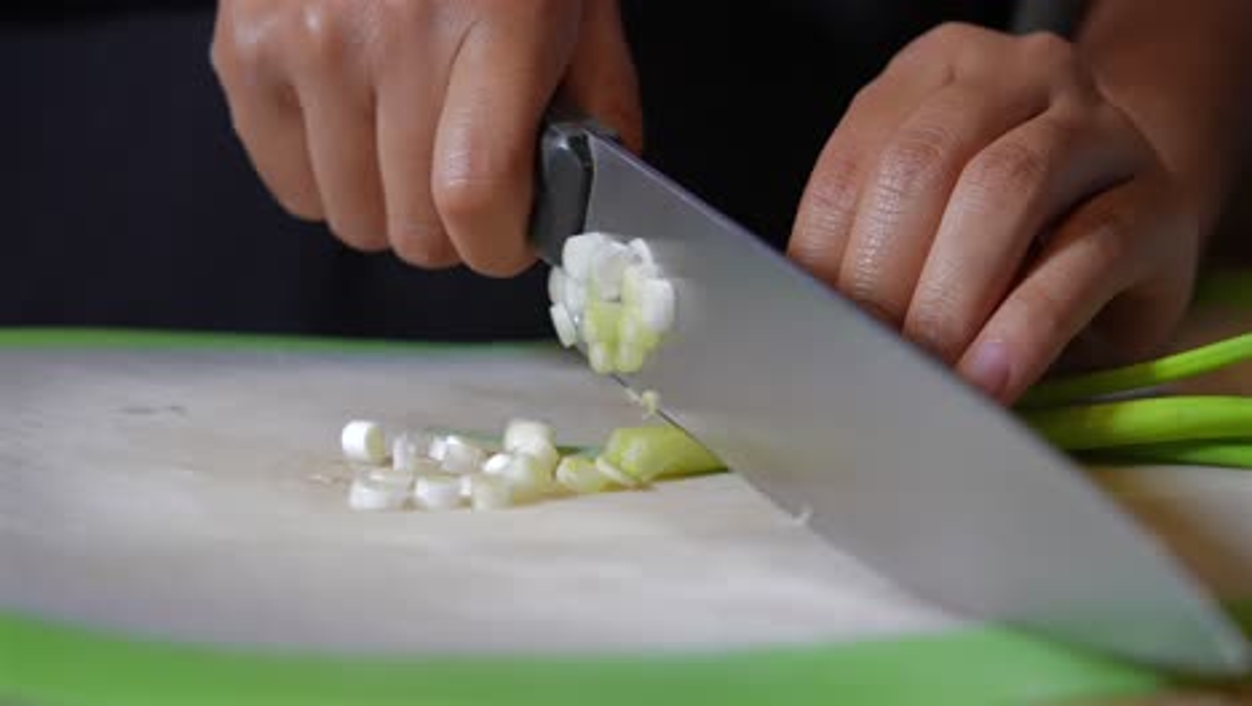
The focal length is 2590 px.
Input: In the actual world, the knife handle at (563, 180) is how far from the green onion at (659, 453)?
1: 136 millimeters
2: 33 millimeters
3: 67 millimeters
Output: 3
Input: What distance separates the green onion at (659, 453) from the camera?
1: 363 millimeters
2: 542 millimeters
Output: 2
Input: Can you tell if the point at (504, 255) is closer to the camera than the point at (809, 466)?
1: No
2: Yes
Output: 1
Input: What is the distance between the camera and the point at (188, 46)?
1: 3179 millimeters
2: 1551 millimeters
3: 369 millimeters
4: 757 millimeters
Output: 4
